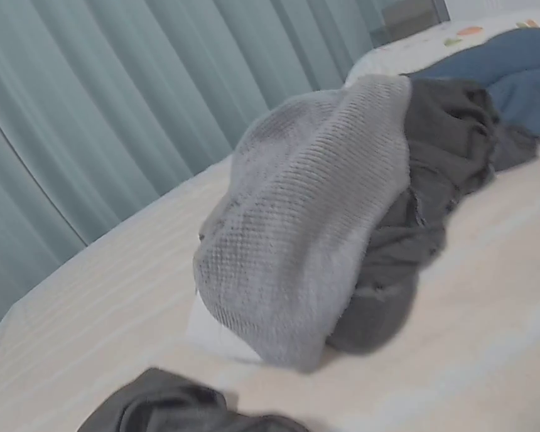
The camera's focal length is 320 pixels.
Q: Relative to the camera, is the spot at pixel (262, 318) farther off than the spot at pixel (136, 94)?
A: no
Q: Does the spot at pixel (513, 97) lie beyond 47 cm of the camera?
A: no
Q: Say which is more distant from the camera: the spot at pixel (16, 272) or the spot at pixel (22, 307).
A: the spot at pixel (16, 272)
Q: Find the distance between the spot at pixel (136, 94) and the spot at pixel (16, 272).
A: 104.8 cm
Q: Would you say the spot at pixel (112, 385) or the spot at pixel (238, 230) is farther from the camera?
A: the spot at pixel (112, 385)
